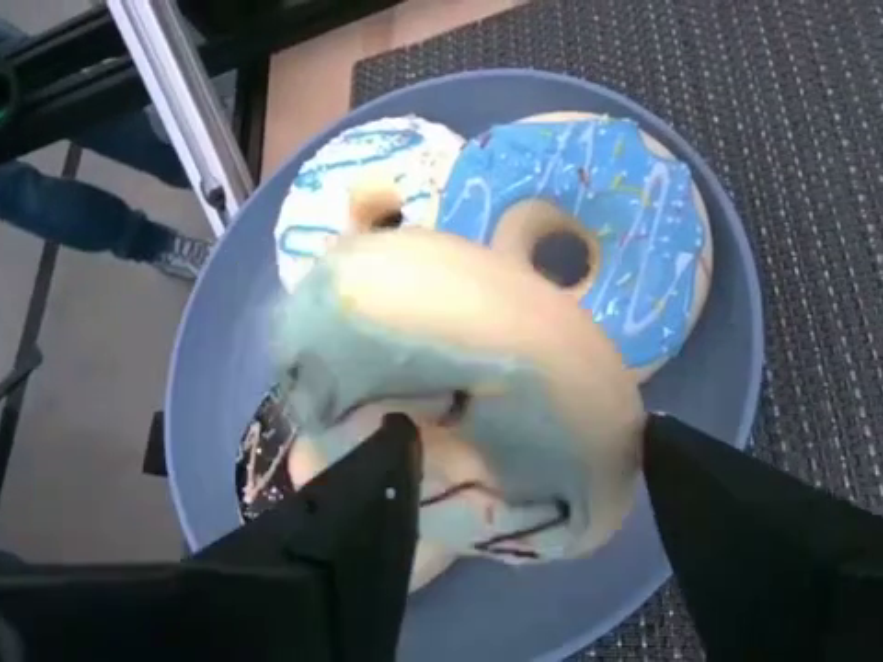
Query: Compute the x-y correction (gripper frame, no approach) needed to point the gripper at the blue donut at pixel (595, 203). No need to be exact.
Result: 2cm to the right, 3cm up
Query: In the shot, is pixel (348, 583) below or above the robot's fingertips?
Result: Below
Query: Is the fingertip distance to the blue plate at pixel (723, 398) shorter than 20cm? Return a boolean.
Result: True
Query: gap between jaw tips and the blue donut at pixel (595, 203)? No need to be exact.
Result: 7cm
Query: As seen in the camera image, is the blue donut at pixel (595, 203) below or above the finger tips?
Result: Above
